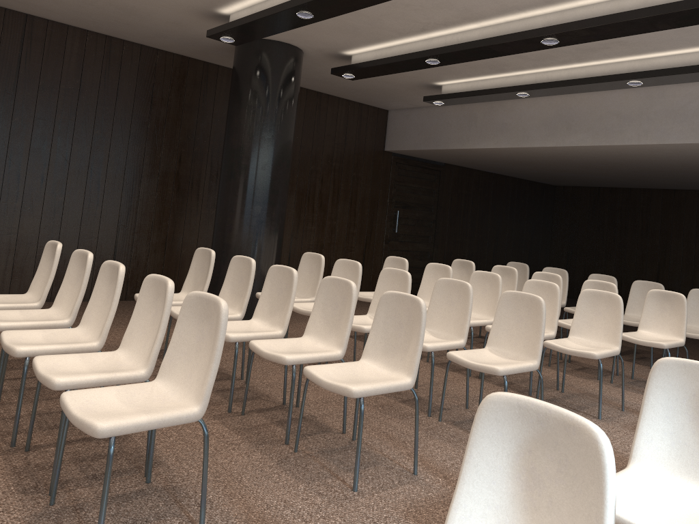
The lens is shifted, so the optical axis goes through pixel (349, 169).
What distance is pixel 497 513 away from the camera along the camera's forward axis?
1.49 meters

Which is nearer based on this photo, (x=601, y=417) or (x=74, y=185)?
(x=601, y=417)

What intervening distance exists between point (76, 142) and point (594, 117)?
244 inches

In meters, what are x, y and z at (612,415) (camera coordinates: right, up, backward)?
(2.00, -1.87, -4.54)

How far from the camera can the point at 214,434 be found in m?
3.39

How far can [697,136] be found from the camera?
6.46 m

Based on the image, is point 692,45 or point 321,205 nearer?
point 692,45

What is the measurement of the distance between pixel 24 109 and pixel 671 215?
11214mm

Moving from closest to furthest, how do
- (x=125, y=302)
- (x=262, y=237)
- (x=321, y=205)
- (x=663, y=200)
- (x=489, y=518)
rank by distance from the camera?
(x=489, y=518) < (x=262, y=237) < (x=125, y=302) < (x=321, y=205) < (x=663, y=200)

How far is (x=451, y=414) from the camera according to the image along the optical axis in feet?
13.7

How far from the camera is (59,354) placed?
3.13 metres

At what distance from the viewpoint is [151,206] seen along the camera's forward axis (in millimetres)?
7503

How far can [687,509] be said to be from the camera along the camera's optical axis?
6.51ft

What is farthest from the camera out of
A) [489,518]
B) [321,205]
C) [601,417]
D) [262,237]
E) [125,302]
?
[321,205]

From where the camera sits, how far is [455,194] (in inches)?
447

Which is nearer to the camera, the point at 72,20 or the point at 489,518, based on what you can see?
the point at 489,518

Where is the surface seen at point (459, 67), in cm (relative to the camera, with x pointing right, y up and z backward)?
(128, 120, -698)

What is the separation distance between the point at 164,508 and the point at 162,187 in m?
5.45

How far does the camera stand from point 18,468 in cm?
275

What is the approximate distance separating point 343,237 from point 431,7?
512cm

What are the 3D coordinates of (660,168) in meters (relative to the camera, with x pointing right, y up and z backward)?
(4.62, 0.01, -8.88)

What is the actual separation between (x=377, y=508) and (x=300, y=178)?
6500 millimetres

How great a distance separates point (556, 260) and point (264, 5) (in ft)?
33.7
